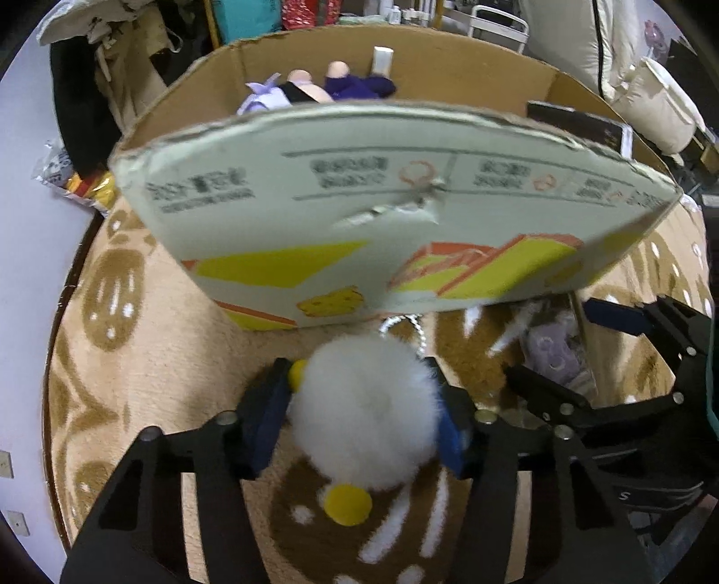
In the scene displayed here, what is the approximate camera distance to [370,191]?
60 millimetres

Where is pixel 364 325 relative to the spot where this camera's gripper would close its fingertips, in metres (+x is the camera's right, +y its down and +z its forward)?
(0.005, -0.018, 0.008)

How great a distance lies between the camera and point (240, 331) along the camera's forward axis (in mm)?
140

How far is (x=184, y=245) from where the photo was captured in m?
0.067

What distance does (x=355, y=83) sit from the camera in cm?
13.3

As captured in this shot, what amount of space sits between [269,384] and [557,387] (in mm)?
128

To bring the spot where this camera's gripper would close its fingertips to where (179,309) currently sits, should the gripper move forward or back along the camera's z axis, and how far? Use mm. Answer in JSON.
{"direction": "forward", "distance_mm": 20}

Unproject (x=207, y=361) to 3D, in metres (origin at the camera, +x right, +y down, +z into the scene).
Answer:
(-0.082, 0.038, 0.135)

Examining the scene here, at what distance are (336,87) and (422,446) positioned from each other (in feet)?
0.616

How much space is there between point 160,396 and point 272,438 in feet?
0.329

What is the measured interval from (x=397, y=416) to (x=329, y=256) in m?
0.057

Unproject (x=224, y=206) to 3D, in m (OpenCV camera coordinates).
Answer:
(-0.031, -0.020, 0.058)

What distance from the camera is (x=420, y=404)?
0.289 feet

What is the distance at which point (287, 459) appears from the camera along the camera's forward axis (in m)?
0.114

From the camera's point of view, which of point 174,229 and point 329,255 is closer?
point 174,229

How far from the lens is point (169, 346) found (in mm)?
141

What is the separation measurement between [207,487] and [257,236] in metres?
0.067

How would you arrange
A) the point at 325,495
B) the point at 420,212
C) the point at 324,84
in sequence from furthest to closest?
the point at 324,84 → the point at 325,495 → the point at 420,212

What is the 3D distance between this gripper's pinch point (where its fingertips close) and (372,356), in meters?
0.037

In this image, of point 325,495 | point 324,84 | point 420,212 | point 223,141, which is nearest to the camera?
point 223,141

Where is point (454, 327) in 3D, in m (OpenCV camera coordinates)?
(0.054, 0.019, 0.145)

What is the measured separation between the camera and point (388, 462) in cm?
8.4

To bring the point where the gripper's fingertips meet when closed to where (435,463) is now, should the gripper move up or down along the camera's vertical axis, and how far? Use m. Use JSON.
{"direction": "down", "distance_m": 0.050}

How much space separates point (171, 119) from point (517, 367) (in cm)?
19.0

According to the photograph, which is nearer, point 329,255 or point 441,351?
point 329,255

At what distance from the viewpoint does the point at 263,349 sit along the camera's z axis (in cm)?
13.6

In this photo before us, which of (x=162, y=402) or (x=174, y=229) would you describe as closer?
(x=174, y=229)
